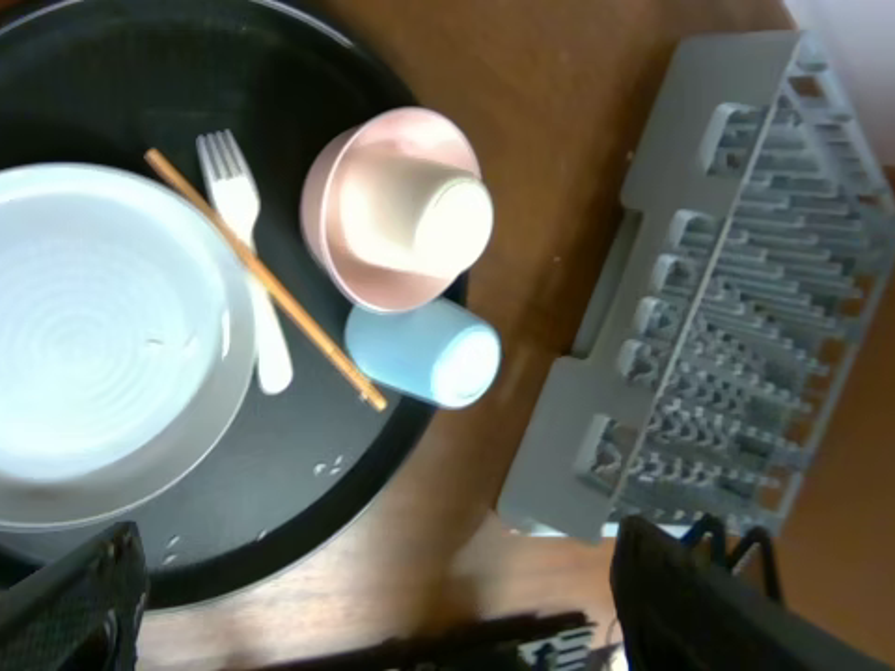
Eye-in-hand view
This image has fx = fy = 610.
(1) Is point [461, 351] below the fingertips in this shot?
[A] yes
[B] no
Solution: [B] no
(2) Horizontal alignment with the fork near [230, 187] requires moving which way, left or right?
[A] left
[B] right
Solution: [A] left
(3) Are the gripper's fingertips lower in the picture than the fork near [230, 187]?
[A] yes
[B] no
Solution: [A] yes
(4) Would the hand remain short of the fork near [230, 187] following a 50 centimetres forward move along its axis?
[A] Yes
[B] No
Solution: [B] No
